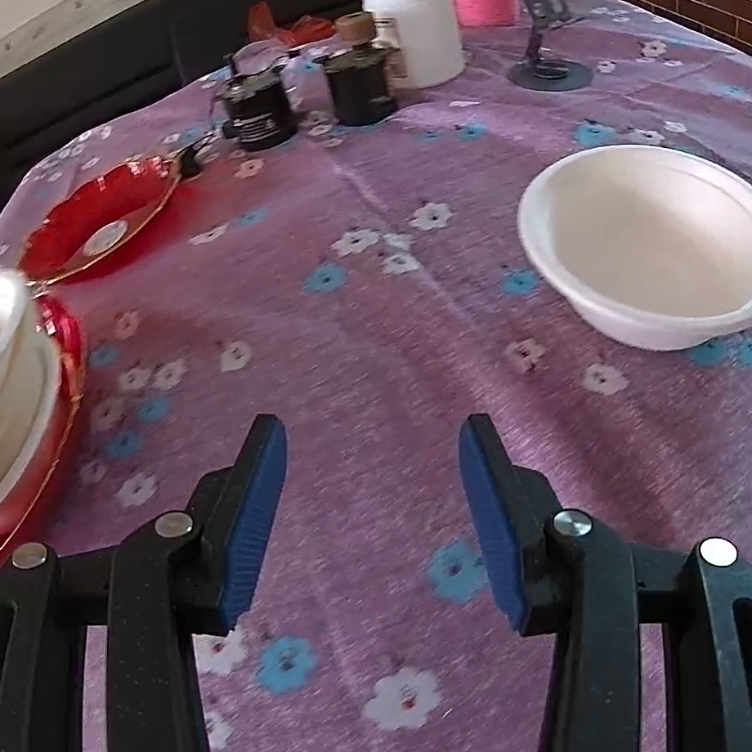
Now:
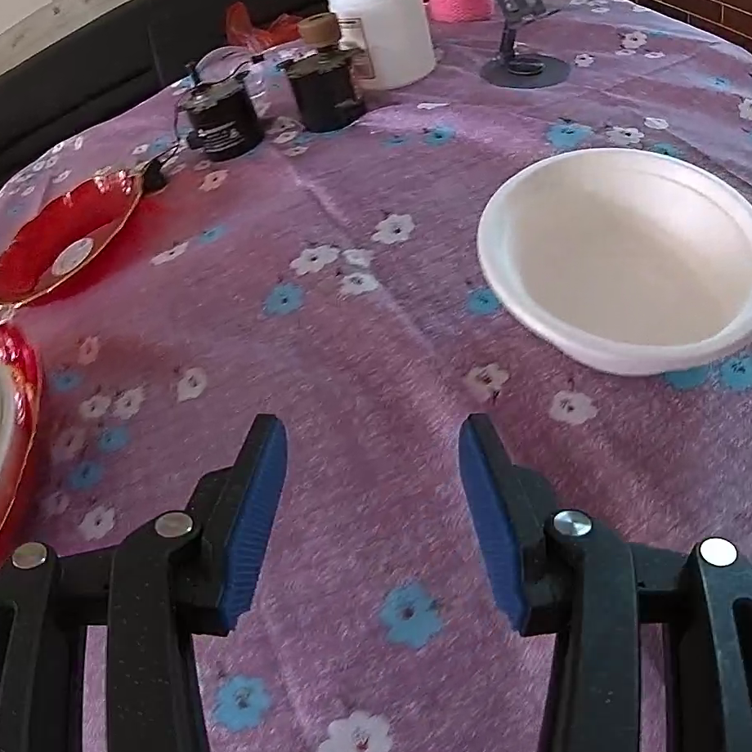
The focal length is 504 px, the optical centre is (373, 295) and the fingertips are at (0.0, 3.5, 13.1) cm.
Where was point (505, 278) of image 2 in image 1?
[545, 256]
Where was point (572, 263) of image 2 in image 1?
[601, 249]
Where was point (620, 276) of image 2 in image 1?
[646, 263]
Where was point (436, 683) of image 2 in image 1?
[481, 638]
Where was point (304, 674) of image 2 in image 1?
[351, 633]
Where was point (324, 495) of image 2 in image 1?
[371, 459]
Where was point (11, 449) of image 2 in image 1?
[52, 415]
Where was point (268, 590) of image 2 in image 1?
[316, 552]
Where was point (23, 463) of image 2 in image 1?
[66, 427]
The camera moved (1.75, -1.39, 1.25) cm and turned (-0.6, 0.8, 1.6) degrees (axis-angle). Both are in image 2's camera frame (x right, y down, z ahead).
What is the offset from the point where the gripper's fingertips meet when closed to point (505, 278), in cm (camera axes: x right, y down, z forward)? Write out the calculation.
Same point in image 1: (545, 256)
Lens distortion: small
With the camera's turn undone = (545, 256) rotated by (0.6, -0.8, -1.6) degrees = (536, 246)
Parallax in y = 246 - 278 = -32 px
Pixels from centre = 246 - 295 = -49 px
Depth = (focal length * move down - pixels from centre * move ahead) / parallax = (504 * (-1.39) - (-49) * 1.25) / (-32) = (-700.56 - (-61.25)) / (-32) = -639.31 / (-32) = 20.0 cm
Right of the camera ~ 5.4 cm
Down from the camera ~ -0.7 cm
Offset = (right, down, depth) - fingertips = (5.4, -0.7, 20.0) - (0.0, 3.5, 13.1) = (5.4, -4.2, 6.9) cm
Between the fingers? no
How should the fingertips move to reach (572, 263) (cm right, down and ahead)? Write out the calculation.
Same point in image 1: (601, 249)
Lens distortion: too large to triangulate
Depth by eye ~ 22.4 cm
Right of the camera ~ 9.4 cm
Down from the camera ~ -1.5 cm
Offset = (right, down, depth) - fingertips = (9.4, -1.5, 22.4) - (0.0, 3.5, 13.1) = (9.4, -5.0, 9.3) cm
Between the fingers? no
